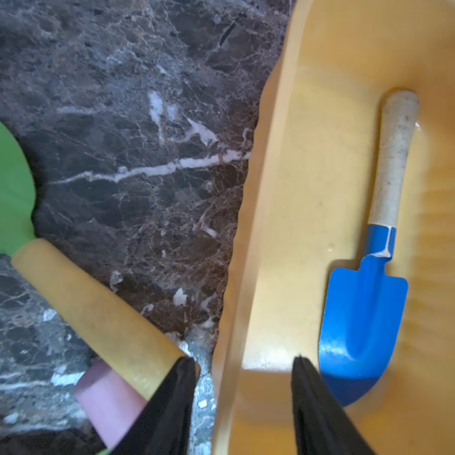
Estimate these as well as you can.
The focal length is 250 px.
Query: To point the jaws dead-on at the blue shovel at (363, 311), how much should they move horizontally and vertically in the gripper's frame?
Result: 0.084m right, 0.041m down.
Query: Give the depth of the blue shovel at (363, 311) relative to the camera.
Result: Around 0.177m.
